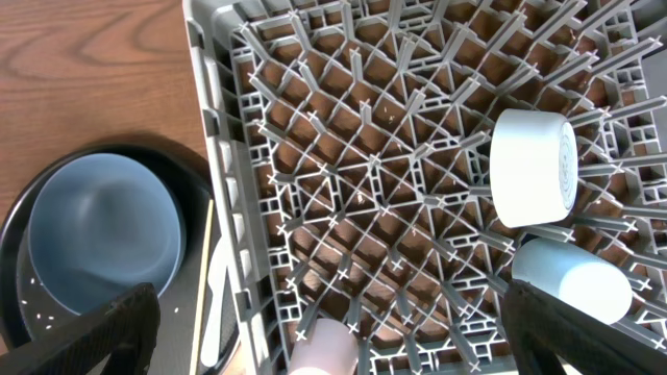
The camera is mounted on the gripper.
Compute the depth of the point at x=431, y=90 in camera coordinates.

The depth is 38.9 centimetres.

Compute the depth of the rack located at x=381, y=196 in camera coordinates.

The depth is 39.8 centimetres.

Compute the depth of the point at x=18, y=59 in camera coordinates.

The depth is 48.2 centimetres.

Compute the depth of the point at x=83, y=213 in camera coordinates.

The depth is 45.6 centimetres.

